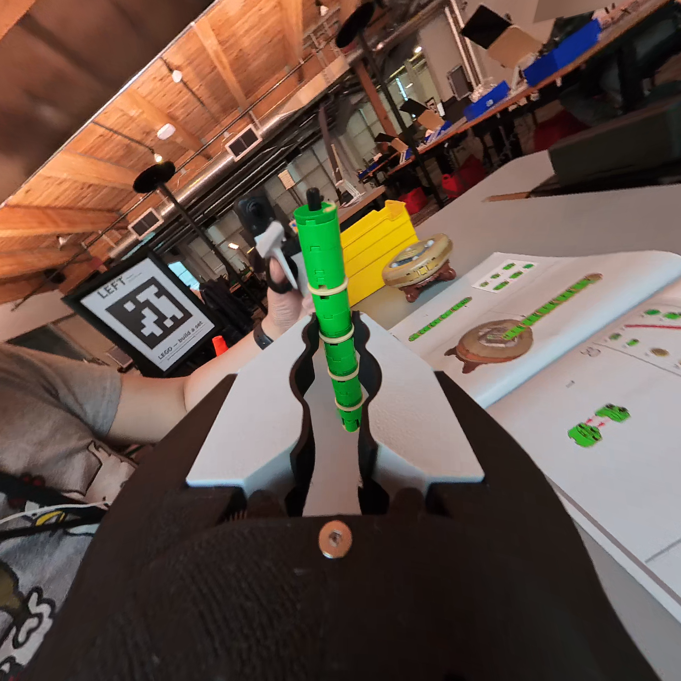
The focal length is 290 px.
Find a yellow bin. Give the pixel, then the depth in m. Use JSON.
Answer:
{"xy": [376, 243], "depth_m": 0.484}

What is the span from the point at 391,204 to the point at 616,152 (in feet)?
1.122

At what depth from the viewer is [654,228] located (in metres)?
0.239

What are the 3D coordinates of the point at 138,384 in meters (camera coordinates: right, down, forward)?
(-0.299, 0.065, 0.423)

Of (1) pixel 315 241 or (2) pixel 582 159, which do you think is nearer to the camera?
(1) pixel 315 241

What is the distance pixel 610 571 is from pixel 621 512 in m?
0.024

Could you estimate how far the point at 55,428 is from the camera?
12.89 inches

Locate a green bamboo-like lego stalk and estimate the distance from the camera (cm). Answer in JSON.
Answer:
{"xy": [324, 265], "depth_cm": 11.3}

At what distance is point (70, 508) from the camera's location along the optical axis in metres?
0.276

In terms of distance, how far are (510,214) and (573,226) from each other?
0.476 feet

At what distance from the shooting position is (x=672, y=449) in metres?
0.127

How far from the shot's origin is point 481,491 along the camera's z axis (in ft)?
0.201

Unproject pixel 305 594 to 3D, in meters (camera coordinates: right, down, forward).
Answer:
(-0.005, 0.039, 0.044)

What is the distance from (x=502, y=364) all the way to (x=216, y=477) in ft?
0.672

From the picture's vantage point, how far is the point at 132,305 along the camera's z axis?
2.561ft

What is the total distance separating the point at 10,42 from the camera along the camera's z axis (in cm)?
197.2

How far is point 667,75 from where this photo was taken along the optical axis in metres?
2.523

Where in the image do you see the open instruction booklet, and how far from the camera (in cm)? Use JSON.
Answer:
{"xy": [552, 350], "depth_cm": 19.6}

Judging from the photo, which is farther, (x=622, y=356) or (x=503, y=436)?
(x=622, y=356)

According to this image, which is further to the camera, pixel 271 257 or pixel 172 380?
pixel 172 380
